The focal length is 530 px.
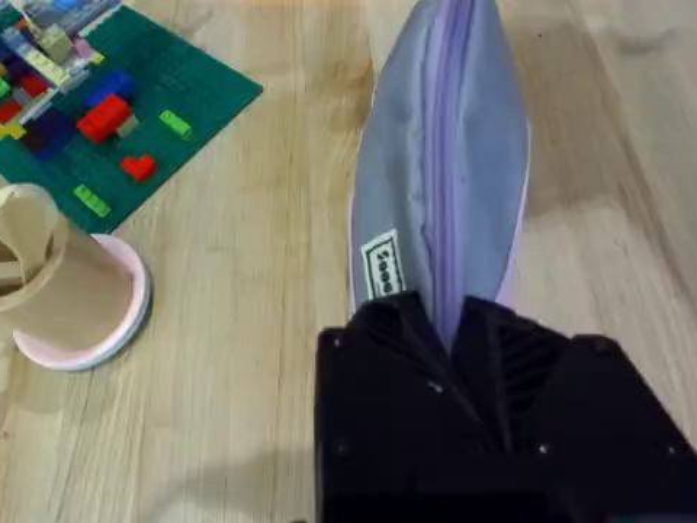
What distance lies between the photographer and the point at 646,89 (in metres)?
0.325

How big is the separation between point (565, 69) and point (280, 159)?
0.602 ft

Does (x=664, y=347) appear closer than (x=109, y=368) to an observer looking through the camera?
Yes

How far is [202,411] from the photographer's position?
26.3 cm

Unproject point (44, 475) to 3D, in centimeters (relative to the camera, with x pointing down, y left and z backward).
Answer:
(10.9, 15.5, -25.6)

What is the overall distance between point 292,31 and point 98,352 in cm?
25.8

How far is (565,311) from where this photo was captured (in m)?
0.269

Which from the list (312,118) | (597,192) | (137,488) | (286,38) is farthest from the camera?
(286,38)

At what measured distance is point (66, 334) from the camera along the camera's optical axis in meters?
0.253

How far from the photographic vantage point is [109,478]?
25.3 centimetres

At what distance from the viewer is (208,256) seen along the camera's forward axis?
0.304 meters

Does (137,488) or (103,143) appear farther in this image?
(103,143)

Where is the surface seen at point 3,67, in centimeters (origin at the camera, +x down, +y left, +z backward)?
(-10.8, 19.3, -28.2)

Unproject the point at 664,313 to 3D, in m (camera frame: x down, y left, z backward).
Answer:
(0.025, -0.150, -0.265)

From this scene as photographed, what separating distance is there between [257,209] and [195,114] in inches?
3.59

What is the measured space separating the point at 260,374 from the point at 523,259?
14.9 centimetres

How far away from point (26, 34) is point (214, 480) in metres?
0.265

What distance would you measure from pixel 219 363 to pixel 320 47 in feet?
0.756

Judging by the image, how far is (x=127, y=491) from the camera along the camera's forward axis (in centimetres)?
24.9

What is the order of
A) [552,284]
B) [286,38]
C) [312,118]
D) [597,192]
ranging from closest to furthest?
[552,284] < [597,192] < [312,118] < [286,38]

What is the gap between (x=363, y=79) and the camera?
0.352 metres

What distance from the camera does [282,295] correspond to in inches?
11.33

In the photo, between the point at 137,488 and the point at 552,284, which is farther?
the point at 552,284
